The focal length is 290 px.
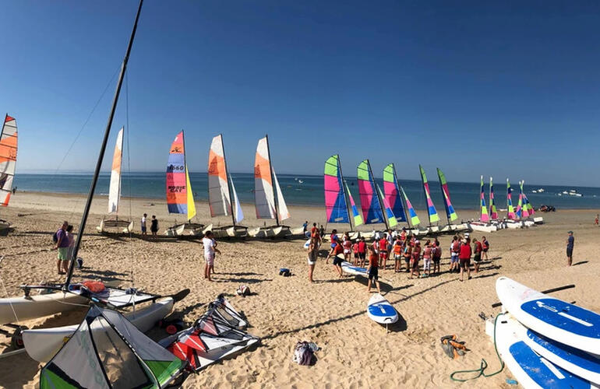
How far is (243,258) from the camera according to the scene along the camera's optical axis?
12602 millimetres

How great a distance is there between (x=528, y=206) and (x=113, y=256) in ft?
117

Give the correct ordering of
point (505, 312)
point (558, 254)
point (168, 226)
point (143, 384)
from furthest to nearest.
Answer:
point (168, 226) > point (558, 254) > point (505, 312) > point (143, 384)

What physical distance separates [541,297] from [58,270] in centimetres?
1256

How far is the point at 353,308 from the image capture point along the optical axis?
307 inches

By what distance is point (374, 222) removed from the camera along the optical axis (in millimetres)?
18797

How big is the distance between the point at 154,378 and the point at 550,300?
23.6 ft

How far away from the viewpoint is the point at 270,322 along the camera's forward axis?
6723 millimetres

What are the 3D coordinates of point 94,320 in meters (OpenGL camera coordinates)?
(-2.79, -1.72, -3.95)

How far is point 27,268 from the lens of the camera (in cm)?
904

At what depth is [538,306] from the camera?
5523mm

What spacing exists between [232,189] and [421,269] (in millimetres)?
10513

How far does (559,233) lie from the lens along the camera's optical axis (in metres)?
23.5

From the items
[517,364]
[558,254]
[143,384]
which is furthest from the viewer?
[558,254]

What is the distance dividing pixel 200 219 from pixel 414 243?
64.9 feet

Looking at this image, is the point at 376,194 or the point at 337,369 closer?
the point at 337,369

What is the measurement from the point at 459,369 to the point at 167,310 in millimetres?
6023

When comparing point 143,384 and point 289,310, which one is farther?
point 289,310

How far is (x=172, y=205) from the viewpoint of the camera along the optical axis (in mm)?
16594

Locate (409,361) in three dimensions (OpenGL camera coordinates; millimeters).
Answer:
(2102, -3209, -5586)

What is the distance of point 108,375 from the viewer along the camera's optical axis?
4.17 m

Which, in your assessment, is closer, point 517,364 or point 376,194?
point 517,364

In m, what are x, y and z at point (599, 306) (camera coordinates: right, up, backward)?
(8.26, -3.11, -8.02)
